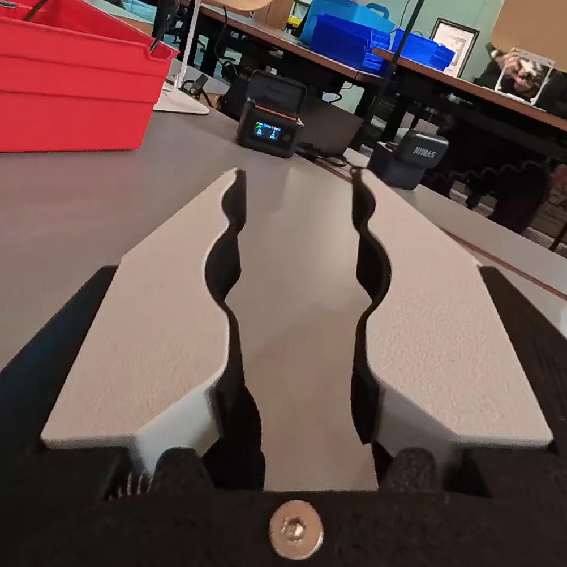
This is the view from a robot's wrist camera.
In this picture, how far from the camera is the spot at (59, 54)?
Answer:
31.3 centimetres
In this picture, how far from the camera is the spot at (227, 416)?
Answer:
8.0 centimetres
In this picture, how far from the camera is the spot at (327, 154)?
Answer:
65.6 centimetres
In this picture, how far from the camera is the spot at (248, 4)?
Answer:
54.6 centimetres
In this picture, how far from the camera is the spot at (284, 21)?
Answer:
288.1 centimetres
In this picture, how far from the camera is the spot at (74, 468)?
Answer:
6.6 centimetres
